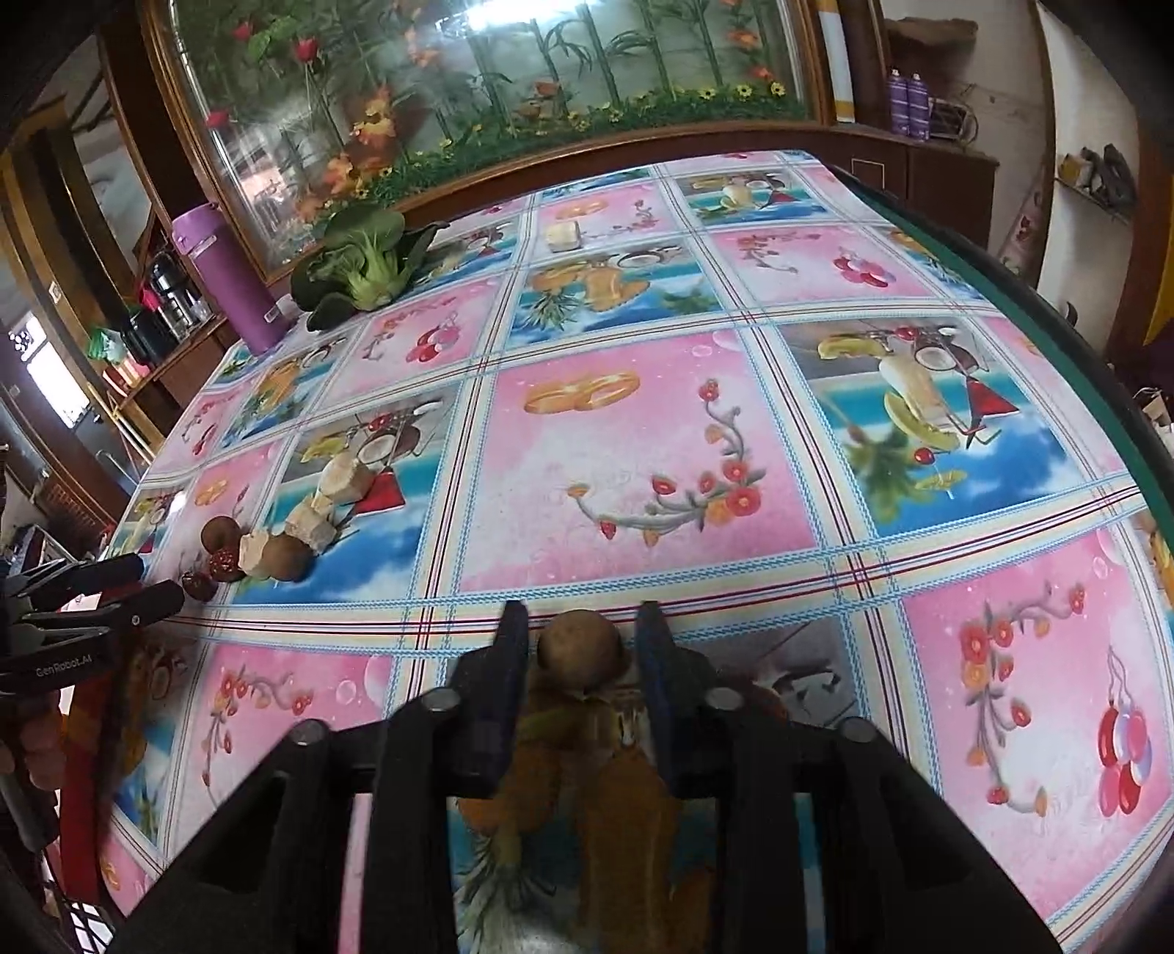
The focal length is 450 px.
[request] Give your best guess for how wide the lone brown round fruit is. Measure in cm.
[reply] 2.3 centimetres
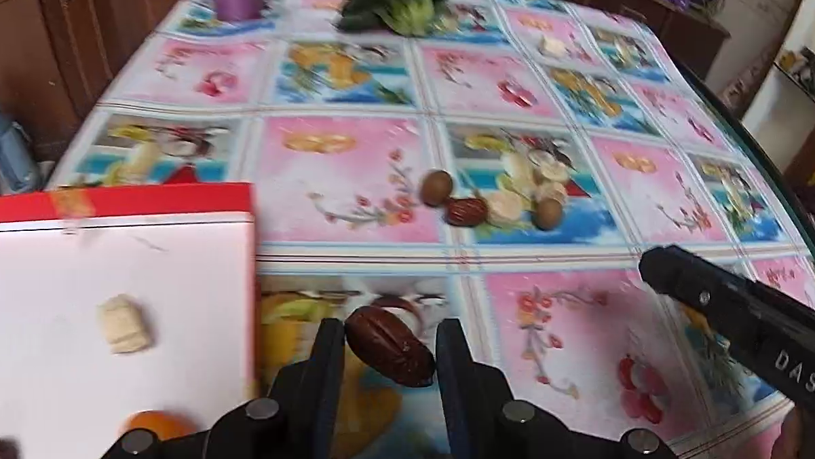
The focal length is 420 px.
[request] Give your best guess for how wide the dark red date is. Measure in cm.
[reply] 1.7 centimetres
